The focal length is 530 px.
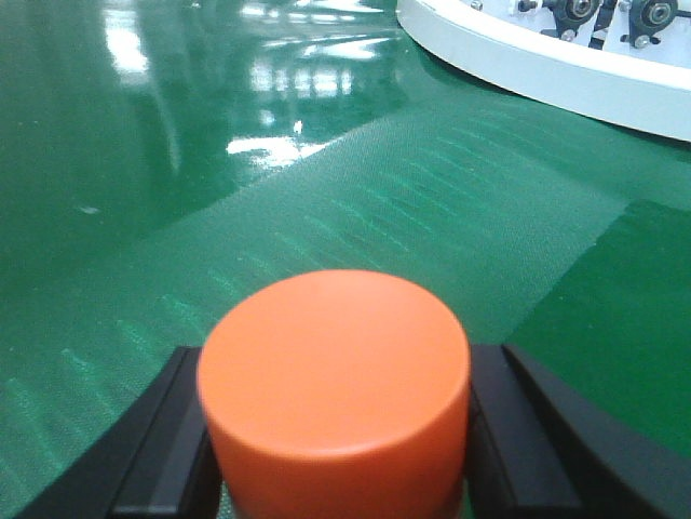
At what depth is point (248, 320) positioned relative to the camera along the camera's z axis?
9.5 centimetres

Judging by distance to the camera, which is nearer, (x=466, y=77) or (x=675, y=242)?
(x=675, y=242)

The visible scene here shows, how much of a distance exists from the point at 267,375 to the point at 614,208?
246mm

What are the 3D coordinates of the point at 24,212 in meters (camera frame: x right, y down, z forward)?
(-0.147, -0.013, 0.245)

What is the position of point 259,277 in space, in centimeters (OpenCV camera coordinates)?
(-3.5, 1.5, 21.7)

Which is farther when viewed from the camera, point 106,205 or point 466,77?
point 466,77

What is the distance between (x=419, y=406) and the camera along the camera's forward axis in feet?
0.256

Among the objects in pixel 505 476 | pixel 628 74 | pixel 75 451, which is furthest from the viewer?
pixel 628 74

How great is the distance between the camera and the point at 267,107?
0.355 meters

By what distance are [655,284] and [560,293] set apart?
0.143ft

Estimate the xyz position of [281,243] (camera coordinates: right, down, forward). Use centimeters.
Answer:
(-2.9, 0.1, 23.6)

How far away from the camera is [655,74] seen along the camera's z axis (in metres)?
0.326

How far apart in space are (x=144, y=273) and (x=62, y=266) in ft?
0.109

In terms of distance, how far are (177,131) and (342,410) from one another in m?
0.277

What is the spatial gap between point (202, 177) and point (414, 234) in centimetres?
11.5

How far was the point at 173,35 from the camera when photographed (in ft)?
1.537

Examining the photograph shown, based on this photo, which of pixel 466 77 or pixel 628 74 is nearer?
pixel 628 74

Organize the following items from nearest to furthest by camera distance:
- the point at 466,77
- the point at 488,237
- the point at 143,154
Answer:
the point at 488,237 < the point at 143,154 < the point at 466,77

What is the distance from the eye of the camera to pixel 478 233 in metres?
0.250

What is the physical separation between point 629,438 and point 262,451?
51 millimetres

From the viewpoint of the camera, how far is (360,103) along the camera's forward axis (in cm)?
37.0

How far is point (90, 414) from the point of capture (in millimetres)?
163

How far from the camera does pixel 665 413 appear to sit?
0.572ft
